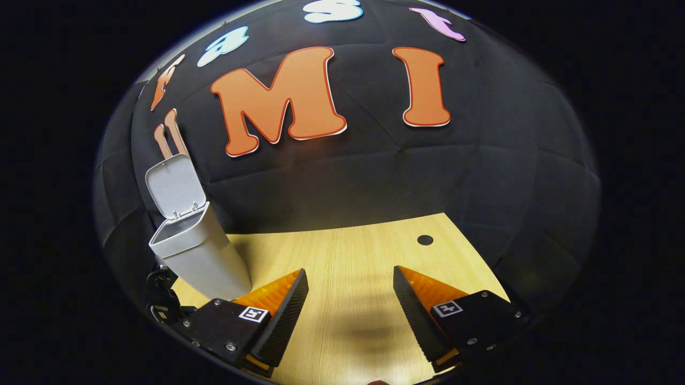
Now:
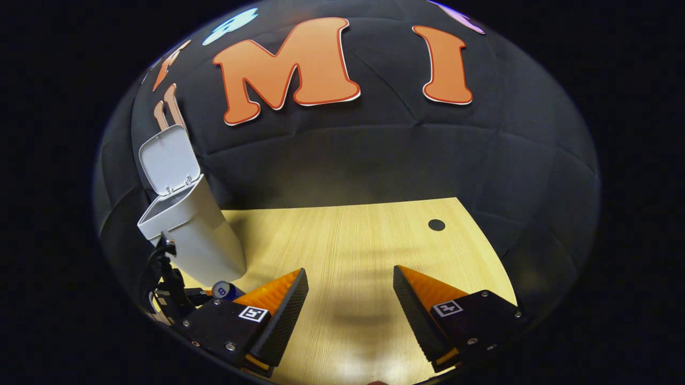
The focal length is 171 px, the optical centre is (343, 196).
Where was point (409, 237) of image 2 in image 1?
[399, 252]
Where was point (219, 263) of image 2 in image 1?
[227, 281]
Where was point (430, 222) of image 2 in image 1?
[419, 238]
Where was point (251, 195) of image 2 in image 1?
[252, 220]
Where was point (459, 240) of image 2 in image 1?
[448, 253]
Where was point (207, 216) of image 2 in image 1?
[216, 240]
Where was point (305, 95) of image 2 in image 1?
[298, 130]
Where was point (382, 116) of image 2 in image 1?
[368, 146]
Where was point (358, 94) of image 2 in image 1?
[345, 127]
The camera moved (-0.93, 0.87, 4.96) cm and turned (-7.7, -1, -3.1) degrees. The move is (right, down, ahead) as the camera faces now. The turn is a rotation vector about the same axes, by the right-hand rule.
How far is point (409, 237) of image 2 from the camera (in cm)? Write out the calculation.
Match in image 1: (399, 252)
Lens distortion: too large to triangulate
Depth by eye ≈ 39.0 cm
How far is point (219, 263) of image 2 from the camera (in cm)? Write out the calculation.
Match in image 1: (227, 281)
Lens distortion: too large to triangulate
Depth by eye ≈ 30.6 cm
